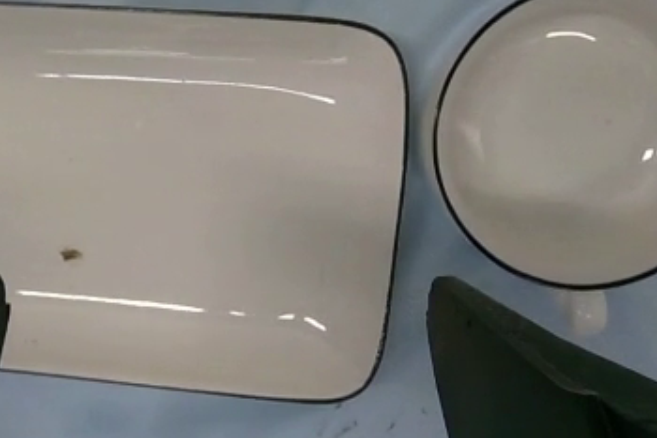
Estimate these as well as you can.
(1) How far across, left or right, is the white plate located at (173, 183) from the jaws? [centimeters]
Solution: 2.4 cm to the left
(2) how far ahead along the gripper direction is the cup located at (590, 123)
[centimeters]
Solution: 13.0 cm
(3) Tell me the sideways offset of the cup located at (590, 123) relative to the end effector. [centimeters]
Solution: 14.3 cm to the right
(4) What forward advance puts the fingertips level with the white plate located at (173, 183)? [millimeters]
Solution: 122 mm
